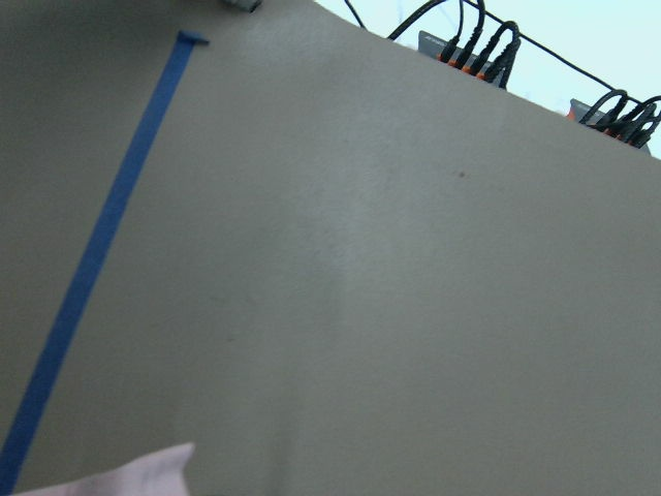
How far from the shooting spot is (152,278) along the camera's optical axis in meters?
0.236

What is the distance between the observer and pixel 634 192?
0.357 meters

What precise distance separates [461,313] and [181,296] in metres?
0.160

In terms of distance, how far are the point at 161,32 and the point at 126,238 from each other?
0.123m

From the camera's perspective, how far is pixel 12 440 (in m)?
0.202

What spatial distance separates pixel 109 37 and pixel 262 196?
12.1cm

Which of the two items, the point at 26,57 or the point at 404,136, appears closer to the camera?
the point at 26,57

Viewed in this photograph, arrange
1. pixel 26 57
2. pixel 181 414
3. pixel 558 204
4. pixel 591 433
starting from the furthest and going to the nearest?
pixel 558 204 → pixel 591 433 → pixel 26 57 → pixel 181 414

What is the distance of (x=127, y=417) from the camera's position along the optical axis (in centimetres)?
21.7

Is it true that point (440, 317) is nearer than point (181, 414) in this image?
No

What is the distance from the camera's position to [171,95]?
0.264 m

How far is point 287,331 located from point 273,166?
9.3 centimetres

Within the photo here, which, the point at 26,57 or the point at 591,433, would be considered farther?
the point at 591,433

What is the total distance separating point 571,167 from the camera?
1.129 ft

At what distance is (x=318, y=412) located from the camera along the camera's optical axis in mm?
243

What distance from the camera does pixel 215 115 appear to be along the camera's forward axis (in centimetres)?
26.9

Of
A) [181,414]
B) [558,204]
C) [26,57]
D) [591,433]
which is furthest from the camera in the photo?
[558,204]

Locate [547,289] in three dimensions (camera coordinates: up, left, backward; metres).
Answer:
(-0.028, -0.140, -0.309)

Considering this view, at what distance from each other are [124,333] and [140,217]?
58 mm

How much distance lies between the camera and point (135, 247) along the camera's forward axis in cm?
23.8

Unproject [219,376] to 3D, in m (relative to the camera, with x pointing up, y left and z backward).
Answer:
(-0.064, 0.055, -0.234)

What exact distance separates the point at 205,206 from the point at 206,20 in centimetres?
11.6

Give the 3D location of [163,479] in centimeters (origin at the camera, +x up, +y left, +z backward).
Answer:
(-10.5, 7.6, -21.5)
